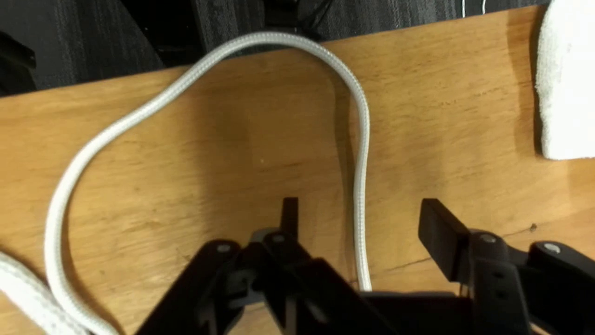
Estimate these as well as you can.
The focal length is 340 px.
From the lens, point column 517, row 309 is about 8 centimetres away.
Depth-wise, of the worktop at column 139, row 199 and the white cloth at column 569, row 79, the nearer is the worktop.
Between point column 221, row 264 and the thicker white length at column 28, row 288, the greater distance from the camera belongs to the thicker white length at column 28, row 288.
The distance from the white cloth at column 569, row 79 to point column 63, row 290 is 32 centimetres.
From the viewpoint of this photo, point column 188, row 95 is 19 centimetres away.
